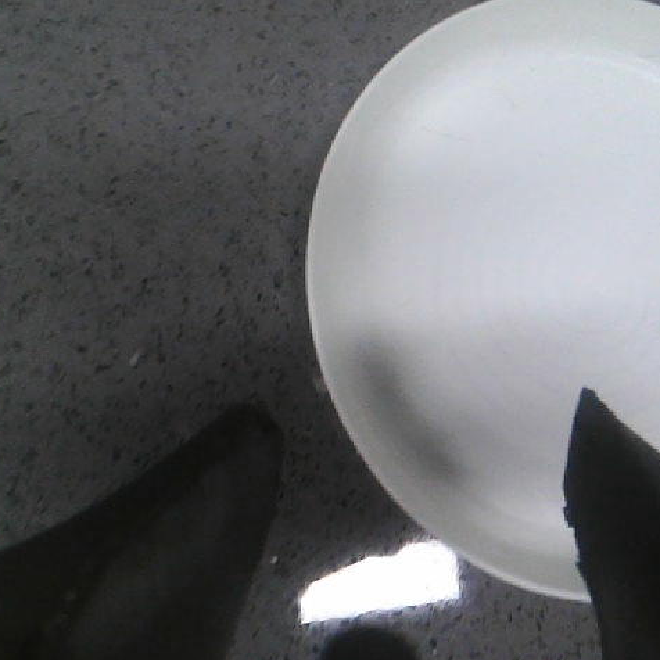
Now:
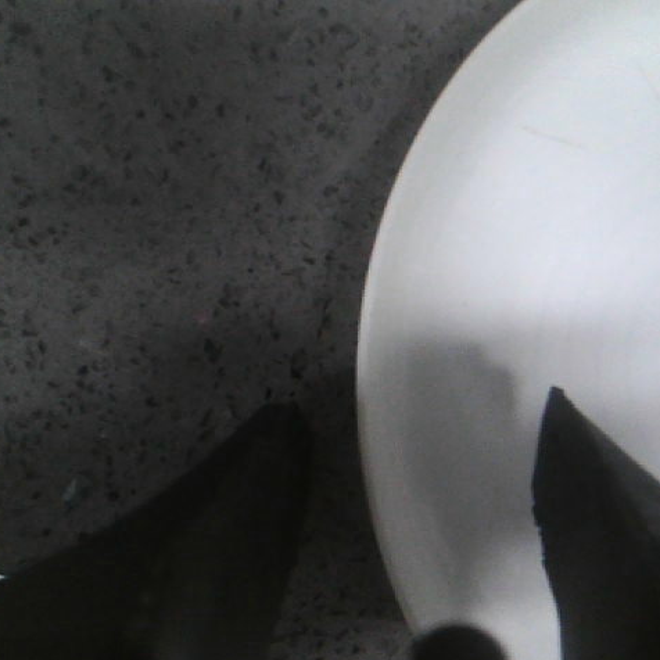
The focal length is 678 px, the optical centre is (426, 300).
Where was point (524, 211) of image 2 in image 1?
[425, 180]
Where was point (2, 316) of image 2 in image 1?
[97, 250]
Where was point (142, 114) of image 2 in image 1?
[179, 130]
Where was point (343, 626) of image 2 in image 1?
[312, 448]
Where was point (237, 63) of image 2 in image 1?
[237, 98]
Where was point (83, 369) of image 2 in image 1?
[145, 281]
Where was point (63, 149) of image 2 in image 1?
[132, 152]
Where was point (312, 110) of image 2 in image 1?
[284, 124]
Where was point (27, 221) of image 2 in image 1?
[111, 194]
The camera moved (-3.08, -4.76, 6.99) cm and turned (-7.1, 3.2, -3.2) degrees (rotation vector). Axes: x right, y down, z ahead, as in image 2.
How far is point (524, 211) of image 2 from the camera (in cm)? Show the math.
Match in image 1: (425, 180)
Lens distortion: small
Corrected for the turn = (425, 180) rotated by (7.1, -3.2, 3.2) degrees = (396, 90)
Shift in x = 396 - 524 = -128 px
Pixels from centre = 396 - 426 = -30 px
Depth = (focal length * move right - pixels from centre * move ahead) / shift = (678 * (-3.08) - (-30) * 6.99) / (-128) = (-2088.24 - (-209.7)) / (-128) = -1878.54 / (-128) = 14.7 cm
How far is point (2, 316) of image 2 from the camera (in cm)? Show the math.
Match in image 1: (97, 250)
Lens distortion: small
Corrected for the turn = (97, 250) rotated by (7.1, -3.2, 3.2) degrees = (48, 141)
Shift in y = 141 - 316 = -175 px
Pixels from centre = 141 - 300 = -159 px
Depth = (focal length * move down - pixels from centre * move ahead) / shift = (678 * (-4.76) - (-159) * 6.99) / (-175) = (-3227.28 - (-1111.41)) / (-175) = -2115.87 / (-175) = 12.1 cm
